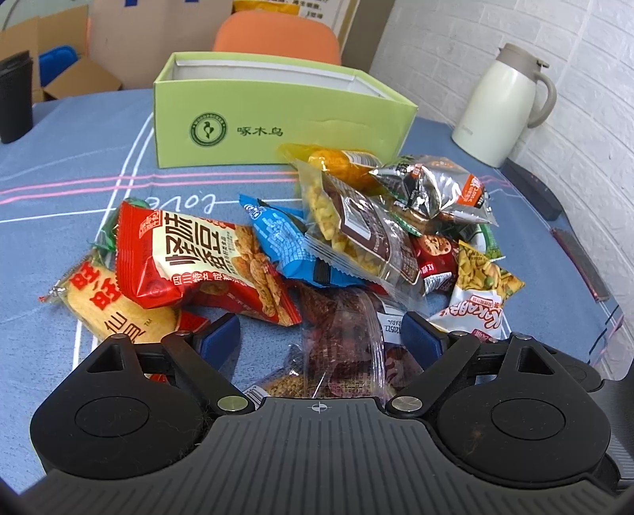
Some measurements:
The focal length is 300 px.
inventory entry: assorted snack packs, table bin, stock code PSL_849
- depth of the red pack seen at (197, 258)
Answer in a sentence.
- From the lens, the red pack seen at (197, 258) is about 14 cm away.
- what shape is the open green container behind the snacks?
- a long rectangular box
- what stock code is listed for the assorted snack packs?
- the stock code listed is PSL_849.
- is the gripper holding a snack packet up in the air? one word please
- no
- What distance separates the blue pack seen at (285, 246) from the camera? Answer in a sentence.
- The blue pack seen at (285, 246) appears at a camera distance of 17 cm.
- The silver pack seen at (431, 190) from the blue pack seen at (285, 246), distance? Answer in a sentence.
- A string stretched from the silver pack seen at (431, 190) to the blue pack seen at (285, 246) would measure 14 cm.
- If I'm looking through this camera, how far away is the silver pack seen at (431, 190)? Answer in a sentence.
- Seen from the camera, the silver pack seen at (431, 190) lies at a depth of 24 cm.
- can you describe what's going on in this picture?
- a pile of colorful wrapped snacks sits on a table with a blue cloth, in front of a dark gripper. behind the pile there's an open box and a jug, with a chair and some cardboard boxes further back.
